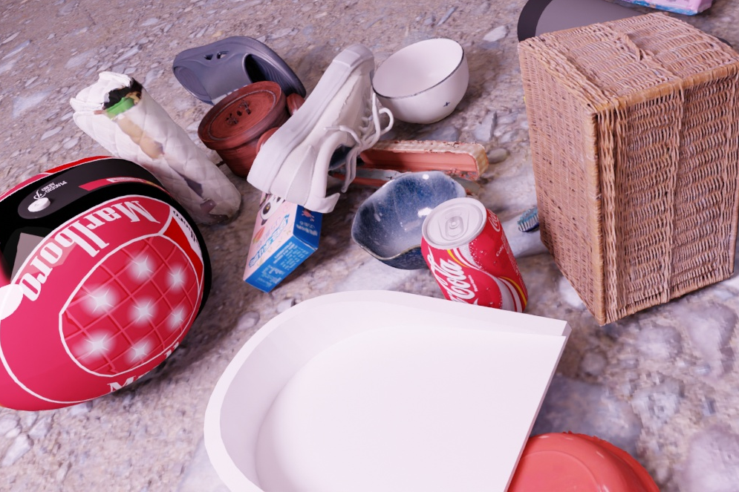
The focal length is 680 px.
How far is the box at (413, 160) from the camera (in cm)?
71.5
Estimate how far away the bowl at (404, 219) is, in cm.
63.5
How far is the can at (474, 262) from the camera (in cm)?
53.9
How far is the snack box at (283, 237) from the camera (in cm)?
71.7
